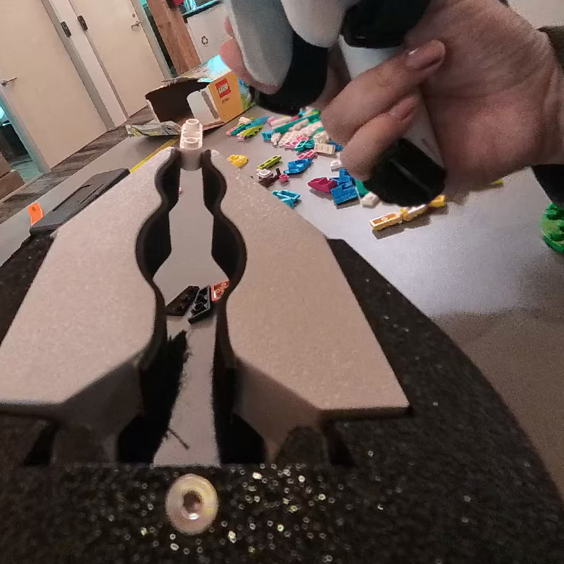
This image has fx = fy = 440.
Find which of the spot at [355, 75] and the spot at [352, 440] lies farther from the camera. The spot at [355, 75]
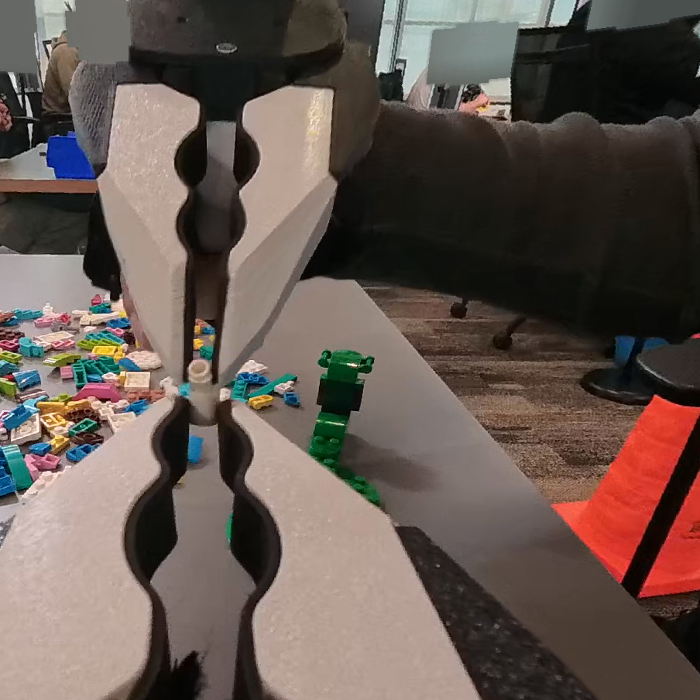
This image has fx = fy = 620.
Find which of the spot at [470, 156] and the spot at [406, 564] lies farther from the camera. The spot at [470, 156]
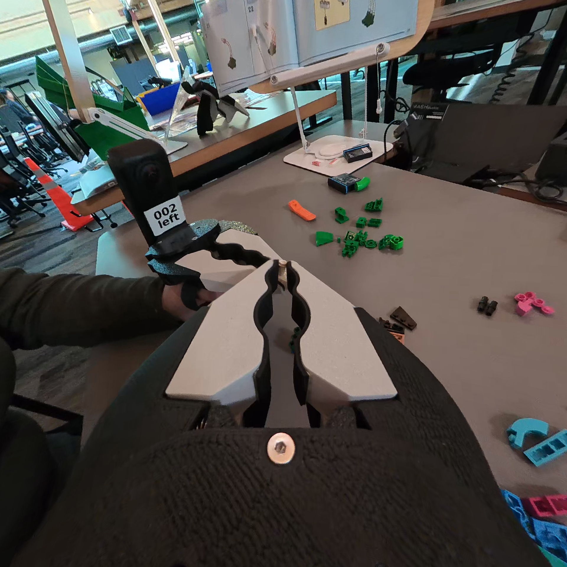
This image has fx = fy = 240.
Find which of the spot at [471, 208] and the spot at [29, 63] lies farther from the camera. The spot at [29, 63]
